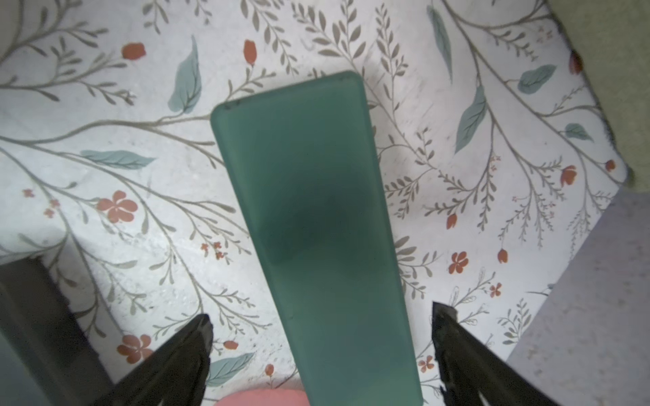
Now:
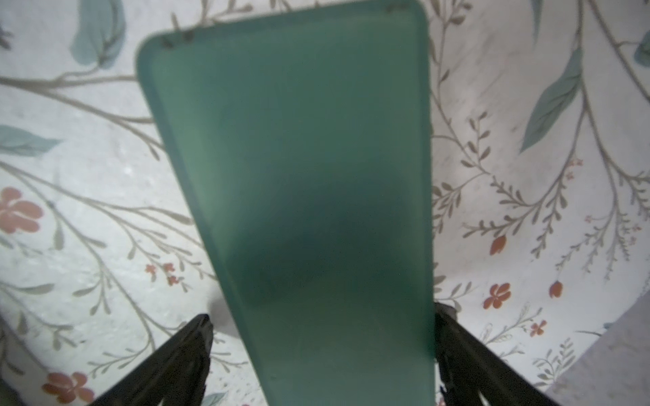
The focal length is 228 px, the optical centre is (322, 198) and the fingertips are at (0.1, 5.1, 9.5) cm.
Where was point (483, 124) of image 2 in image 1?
[426, 135]
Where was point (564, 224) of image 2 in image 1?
[497, 204]
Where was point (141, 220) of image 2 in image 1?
[201, 210]
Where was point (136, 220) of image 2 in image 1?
[198, 210]
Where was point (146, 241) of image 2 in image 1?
[203, 225]
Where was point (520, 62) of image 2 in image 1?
[444, 95]
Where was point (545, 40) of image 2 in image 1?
[457, 82]
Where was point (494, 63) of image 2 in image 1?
[427, 96]
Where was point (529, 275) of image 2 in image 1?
[480, 245]
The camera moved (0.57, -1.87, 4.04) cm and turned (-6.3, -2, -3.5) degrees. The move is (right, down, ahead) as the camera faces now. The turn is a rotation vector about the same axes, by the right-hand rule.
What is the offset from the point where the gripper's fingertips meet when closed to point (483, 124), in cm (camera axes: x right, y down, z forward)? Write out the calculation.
In image 1: (426, 135)
Lens distortion: small
Without the rotation = (426, 135) rotated by (6.3, 2, 3.5) degrees = (444, 113)
Parallax in x = 444 - 483 = -39 px
Pixels from centre = 444 - 322 = 122 px
Depth = (focal length * move right - pixels from centre * move ahead) / parallax = (228 * 0.57 - 122 * 4.04) / (-39) = (129.96 - 492.88) / (-39) = -362.92 / (-39) = 9.3 cm
Right of the camera: about 6.6 cm
Down from the camera: about -2.8 cm
Offset = (right, down, depth) - fingertips = (6.6, -2.8, 9.3) - (0.1, 5.1, 9.5) = (6.5, -7.9, -0.2) cm
Between the fingers? no
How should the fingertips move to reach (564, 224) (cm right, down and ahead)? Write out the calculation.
In image 1: (497, 204)
Lens distortion: small
Without the rotation = (497, 204) rotated by (6.3, 2, 3.5) degrees = (510, 190)
Parallax in x = 510 - 564 = -54 px
Pixels from centre = 510 - 322 = 188 px
Depth = (focal length * move right - pixels from centre * move ahead) / parallax = (228 * 0.57 - 188 * 4.04) / (-54) = (129.96 - 759.52) / (-54) = -629.56 / (-54) = 11.7 cm
Right of the camera = (x - centre x) * depth / focal length = (564 - 322) * 11.7 / 228 = 12.4 cm
Down from the camera = (y - centre y) * depth / focal length = (224 - 198) * 11.7 / 228 = 1.3 cm
Offset = (right, down, depth) - fingertips = (12.4, 1.3, 11.7) - (0.1, 5.1, 9.5) = (12.3, -3.8, 2.2) cm
Between the fingers? no
